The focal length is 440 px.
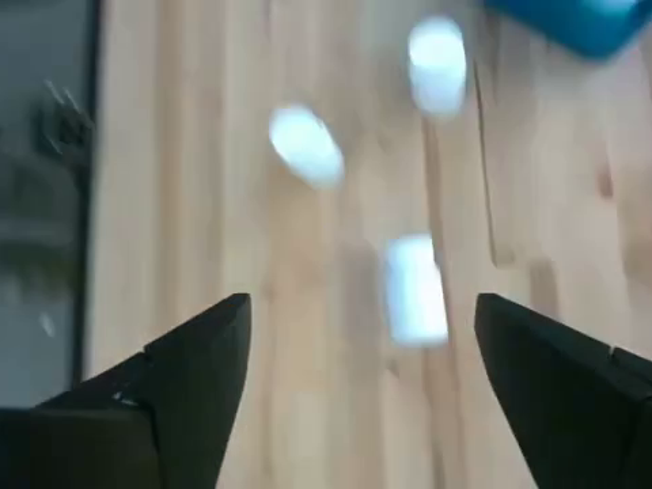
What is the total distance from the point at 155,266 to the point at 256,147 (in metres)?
0.142

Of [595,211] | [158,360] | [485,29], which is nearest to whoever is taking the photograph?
[158,360]

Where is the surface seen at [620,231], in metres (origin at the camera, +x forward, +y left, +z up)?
(0.309, -0.209, 0.009)

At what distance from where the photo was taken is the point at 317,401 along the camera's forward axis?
35.0 cm

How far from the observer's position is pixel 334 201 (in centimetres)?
36.8

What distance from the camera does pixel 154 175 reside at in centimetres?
41.8

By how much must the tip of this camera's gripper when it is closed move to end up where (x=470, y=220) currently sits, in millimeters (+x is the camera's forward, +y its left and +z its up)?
(228, -99, 36)

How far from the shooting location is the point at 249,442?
0.360 m

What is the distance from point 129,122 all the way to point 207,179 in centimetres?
10.9

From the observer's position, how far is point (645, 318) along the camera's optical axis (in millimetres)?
298

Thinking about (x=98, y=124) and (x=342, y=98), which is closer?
(x=342, y=98)

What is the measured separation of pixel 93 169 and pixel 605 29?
1.462ft

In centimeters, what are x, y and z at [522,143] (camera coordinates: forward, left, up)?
(33.5, -15.0, 7.7)

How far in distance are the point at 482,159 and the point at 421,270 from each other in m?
0.099

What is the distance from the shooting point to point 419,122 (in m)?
0.358

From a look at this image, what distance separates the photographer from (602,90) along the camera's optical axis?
324mm

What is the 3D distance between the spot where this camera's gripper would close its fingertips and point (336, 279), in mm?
250

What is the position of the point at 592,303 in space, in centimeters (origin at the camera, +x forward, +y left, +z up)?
(30.8, -18.8, -4.2)

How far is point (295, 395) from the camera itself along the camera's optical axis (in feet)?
1.166

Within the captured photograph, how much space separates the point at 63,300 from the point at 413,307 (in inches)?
13.14

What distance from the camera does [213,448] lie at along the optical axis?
0.080 meters

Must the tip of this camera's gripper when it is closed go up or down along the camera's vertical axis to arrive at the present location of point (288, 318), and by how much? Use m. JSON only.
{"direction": "down", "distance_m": 0.043}

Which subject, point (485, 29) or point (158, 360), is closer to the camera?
point (158, 360)

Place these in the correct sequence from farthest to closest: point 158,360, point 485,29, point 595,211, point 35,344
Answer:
point 35,344 → point 485,29 → point 595,211 → point 158,360

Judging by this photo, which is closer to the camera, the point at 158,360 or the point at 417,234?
the point at 158,360

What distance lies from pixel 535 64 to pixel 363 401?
29.4cm

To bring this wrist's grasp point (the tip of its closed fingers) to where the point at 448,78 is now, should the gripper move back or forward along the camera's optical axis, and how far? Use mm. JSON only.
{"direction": "forward", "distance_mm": 187}
